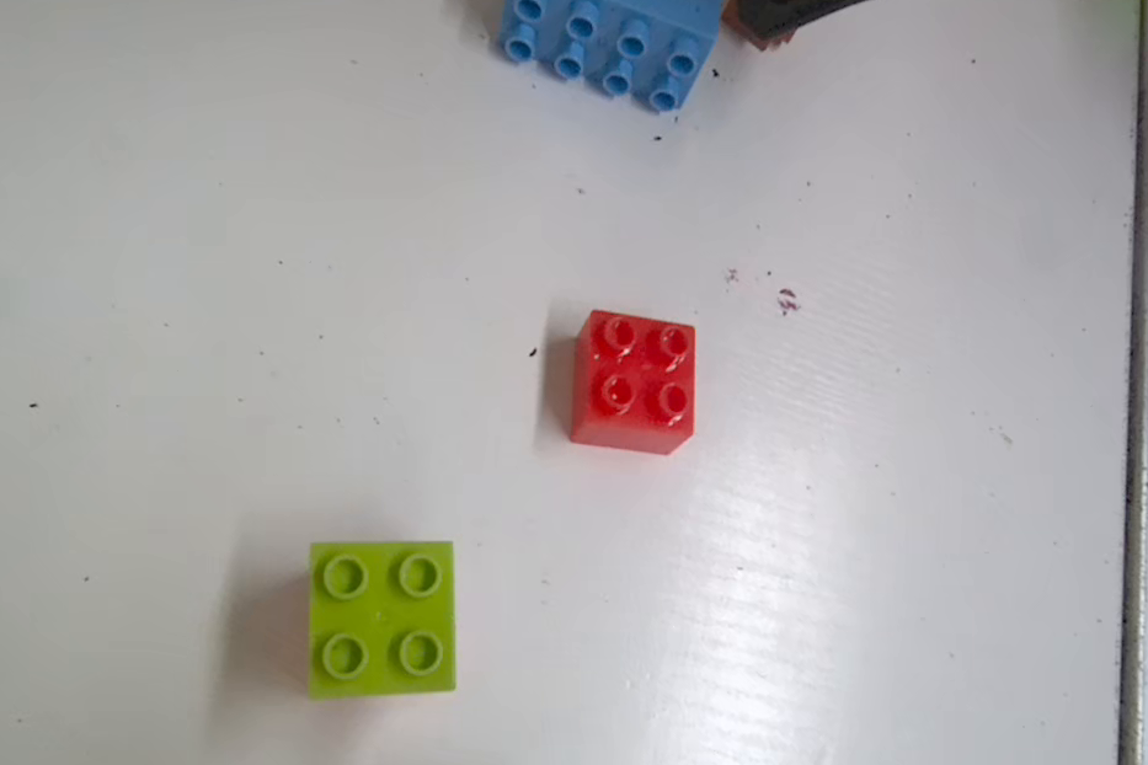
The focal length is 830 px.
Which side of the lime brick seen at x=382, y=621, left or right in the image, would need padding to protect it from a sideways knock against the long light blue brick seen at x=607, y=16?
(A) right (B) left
(A)
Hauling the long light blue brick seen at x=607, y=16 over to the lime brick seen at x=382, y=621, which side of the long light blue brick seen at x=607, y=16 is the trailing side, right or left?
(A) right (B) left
(A)
